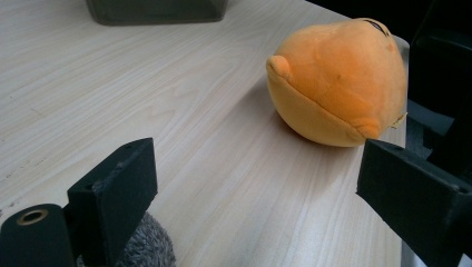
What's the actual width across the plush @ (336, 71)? Around 12.2 cm.
